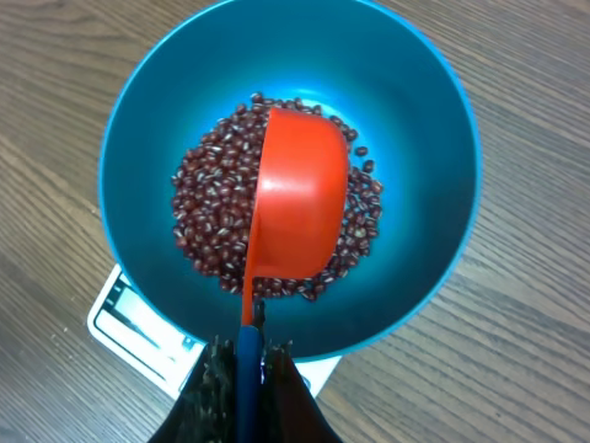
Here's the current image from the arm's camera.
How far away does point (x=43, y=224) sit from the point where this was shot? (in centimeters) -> 28.3 cm.
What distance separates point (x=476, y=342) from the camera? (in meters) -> 0.258 m.
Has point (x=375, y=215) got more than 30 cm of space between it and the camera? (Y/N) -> N.
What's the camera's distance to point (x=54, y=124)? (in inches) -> 11.5 in.
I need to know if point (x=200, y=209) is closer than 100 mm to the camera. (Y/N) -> N.
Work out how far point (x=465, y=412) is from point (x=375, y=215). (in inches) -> 5.4 in.
